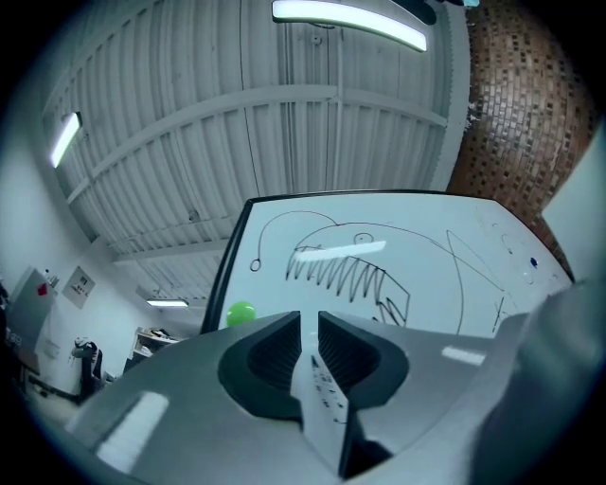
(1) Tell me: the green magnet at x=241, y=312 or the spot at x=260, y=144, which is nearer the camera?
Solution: The green magnet at x=241, y=312
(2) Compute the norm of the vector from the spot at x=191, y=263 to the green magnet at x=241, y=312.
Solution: 259 centimeters
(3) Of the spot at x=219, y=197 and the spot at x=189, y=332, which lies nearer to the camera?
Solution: The spot at x=219, y=197
